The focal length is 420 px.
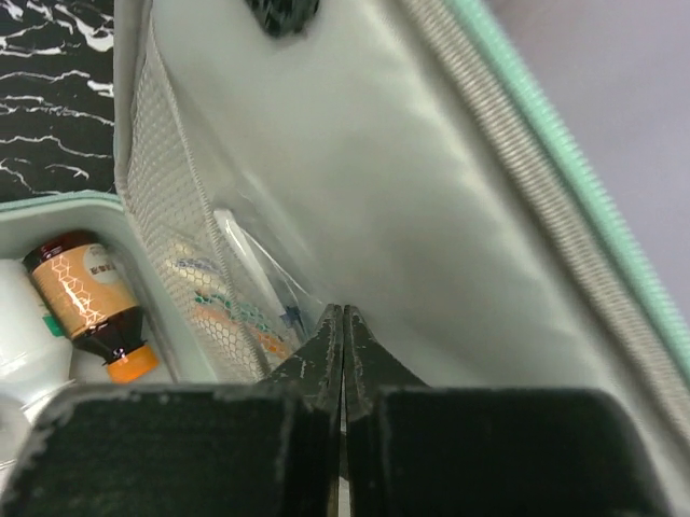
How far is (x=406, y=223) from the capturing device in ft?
0.347

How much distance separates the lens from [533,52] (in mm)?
472

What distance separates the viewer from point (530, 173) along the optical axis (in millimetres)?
78

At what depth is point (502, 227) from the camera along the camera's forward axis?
8.8cm

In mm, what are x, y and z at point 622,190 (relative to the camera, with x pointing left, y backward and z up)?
(-266, -407, 71)

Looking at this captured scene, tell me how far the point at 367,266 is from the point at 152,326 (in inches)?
8.74

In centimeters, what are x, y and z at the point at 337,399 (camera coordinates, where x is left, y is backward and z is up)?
(0.2, -7.7, -2.5)

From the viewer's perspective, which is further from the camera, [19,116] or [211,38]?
[19,116]

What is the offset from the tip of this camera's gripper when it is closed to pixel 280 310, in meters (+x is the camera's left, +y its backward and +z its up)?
(0.026, -0.022, 0.000)

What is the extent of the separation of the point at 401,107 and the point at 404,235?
3.3cm

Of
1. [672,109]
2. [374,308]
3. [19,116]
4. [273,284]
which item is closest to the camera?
[374,308]

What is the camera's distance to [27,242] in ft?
0.810

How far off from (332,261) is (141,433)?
10.9 centimetres

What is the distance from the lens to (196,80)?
0.412 feet

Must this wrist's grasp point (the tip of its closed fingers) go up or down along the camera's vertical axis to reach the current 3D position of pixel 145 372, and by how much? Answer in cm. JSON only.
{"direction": "down", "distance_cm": 5.1}

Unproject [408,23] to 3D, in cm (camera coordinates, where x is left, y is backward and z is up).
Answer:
(-1.1, -7.8, 4.5)

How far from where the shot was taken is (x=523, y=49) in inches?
18.99

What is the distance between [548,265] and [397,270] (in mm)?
43

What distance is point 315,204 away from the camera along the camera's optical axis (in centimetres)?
12.7

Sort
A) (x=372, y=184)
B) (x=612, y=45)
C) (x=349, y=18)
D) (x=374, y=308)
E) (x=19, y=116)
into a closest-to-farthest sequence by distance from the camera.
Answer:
(x=349, y=18)
(x=372, y=184)
(x=374, y=308)
(x=19, y=116)
(x=612, y=45)

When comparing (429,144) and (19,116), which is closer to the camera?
(429,144)

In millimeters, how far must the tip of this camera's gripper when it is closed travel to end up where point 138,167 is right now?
118

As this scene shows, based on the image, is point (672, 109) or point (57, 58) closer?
point (57, 58)

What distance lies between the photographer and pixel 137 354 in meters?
0.270

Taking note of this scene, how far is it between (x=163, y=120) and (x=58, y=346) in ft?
0.572

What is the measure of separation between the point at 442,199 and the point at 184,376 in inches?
10.62

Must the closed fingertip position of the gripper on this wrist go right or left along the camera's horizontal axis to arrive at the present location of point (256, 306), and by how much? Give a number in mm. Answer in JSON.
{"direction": "left", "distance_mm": 38}
